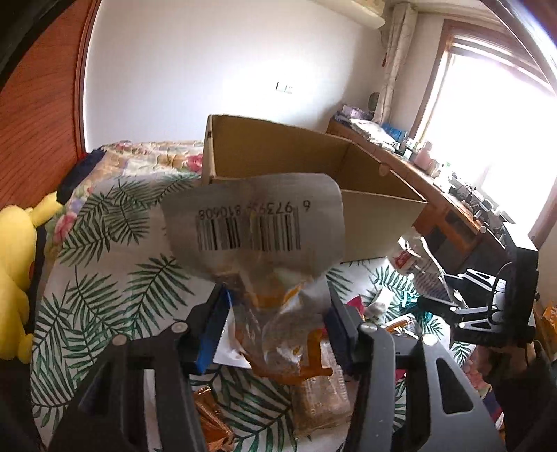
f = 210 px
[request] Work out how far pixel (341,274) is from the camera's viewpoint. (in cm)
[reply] 28.8 centimeters
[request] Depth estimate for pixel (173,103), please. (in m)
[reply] 1.497 meters
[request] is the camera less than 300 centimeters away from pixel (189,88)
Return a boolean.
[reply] true
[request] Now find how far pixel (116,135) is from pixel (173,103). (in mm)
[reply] 656 millimeters
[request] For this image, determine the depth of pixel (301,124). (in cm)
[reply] 203.3 centimeters
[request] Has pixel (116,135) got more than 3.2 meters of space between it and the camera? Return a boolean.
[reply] false
